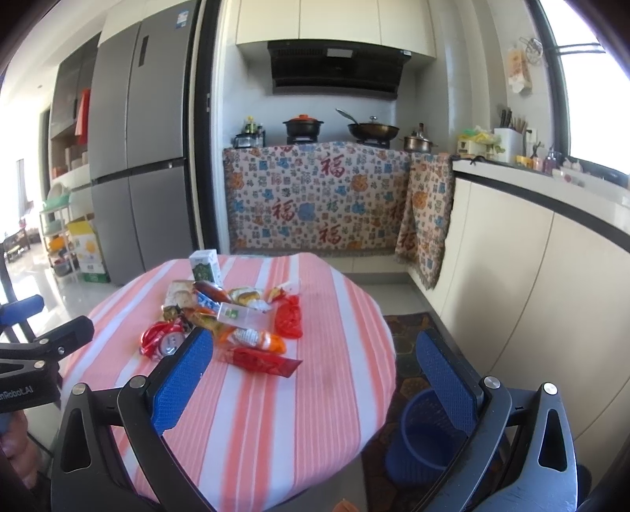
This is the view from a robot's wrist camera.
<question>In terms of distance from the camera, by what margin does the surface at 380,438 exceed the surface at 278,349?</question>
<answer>Roughly 233 mm.</answer>
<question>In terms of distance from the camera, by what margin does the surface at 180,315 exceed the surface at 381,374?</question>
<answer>Roughly 76 mm.</answer>
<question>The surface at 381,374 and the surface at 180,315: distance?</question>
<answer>Roughly 371 mm.</answer>
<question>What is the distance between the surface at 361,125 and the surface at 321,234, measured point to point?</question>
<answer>Roughly 666 mm.</answer>
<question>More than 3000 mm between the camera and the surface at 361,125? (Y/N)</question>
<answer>N.</answer>
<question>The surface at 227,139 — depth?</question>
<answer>Roughly 1091 mm.</answer>
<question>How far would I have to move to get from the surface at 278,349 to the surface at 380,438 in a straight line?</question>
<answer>Roughly 547 mm.</answer>
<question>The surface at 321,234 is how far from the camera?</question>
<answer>Roughly 1243 mm.</answer>
